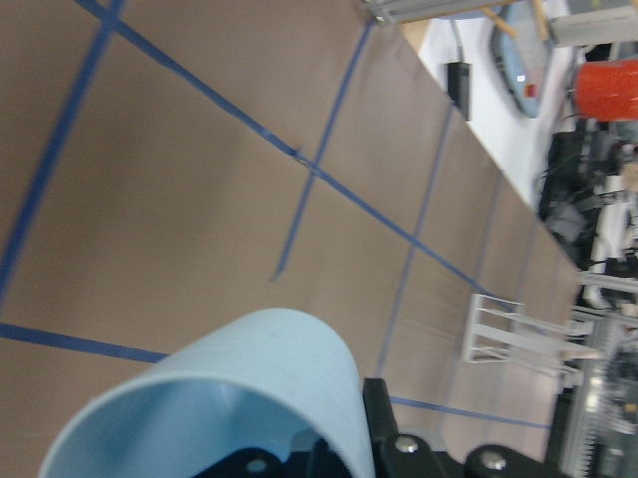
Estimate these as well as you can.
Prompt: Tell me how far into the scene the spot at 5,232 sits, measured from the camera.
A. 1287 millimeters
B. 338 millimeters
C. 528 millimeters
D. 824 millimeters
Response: B.

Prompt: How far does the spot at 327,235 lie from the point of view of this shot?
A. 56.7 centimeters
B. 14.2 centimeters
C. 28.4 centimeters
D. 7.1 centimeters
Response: A.

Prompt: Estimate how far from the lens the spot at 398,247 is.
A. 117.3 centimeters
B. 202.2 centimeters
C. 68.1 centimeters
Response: C.

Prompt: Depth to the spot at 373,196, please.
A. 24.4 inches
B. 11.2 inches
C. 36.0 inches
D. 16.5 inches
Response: A.

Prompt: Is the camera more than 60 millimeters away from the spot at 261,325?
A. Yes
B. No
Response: A.

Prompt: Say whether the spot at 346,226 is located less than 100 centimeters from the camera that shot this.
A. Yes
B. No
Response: A.

